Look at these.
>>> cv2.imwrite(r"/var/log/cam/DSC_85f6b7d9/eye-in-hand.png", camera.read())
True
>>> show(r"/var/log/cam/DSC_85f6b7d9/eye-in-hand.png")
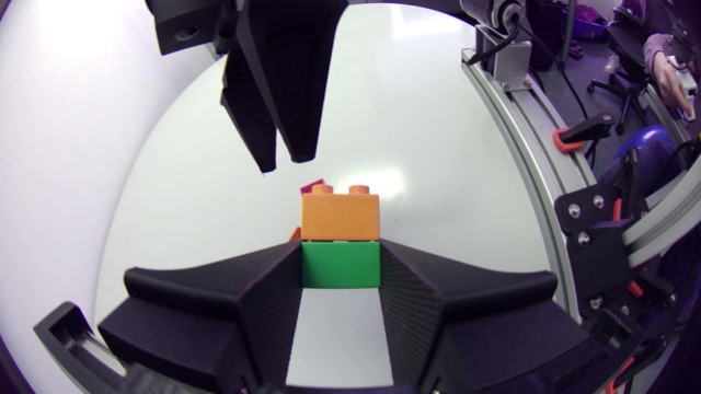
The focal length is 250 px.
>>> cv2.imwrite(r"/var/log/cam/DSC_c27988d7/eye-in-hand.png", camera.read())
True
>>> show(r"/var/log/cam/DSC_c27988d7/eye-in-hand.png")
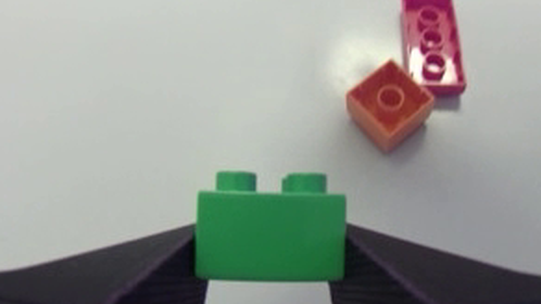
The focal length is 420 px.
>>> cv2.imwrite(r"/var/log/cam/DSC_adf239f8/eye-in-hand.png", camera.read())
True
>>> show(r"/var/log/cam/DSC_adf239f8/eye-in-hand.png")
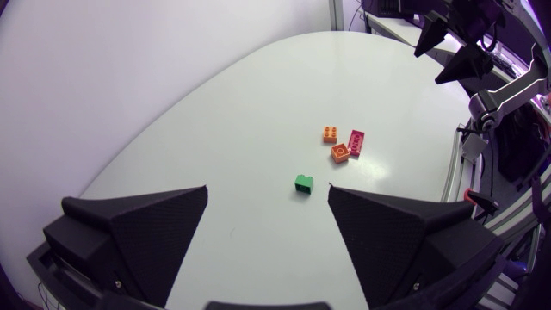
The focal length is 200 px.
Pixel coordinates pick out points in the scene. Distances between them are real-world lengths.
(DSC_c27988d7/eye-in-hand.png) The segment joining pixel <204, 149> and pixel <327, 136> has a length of 2.6in.
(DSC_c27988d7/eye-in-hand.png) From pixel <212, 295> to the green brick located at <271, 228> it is 4.5in.
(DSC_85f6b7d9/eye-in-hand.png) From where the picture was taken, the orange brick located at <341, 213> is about 4.1in away.
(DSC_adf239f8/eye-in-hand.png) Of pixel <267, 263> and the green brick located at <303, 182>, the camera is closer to pixel <267, 263>.
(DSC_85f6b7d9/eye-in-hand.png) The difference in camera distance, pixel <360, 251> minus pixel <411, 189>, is -6.6in.
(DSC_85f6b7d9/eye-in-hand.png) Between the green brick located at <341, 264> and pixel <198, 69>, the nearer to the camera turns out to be the green brick located at <341, 264>.
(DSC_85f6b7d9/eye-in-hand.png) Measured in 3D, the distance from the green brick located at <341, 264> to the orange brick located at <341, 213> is 0.8in.
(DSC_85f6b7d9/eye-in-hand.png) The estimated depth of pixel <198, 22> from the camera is 4.6in.
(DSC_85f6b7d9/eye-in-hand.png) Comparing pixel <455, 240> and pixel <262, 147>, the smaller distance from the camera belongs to pixel <262, 147>.
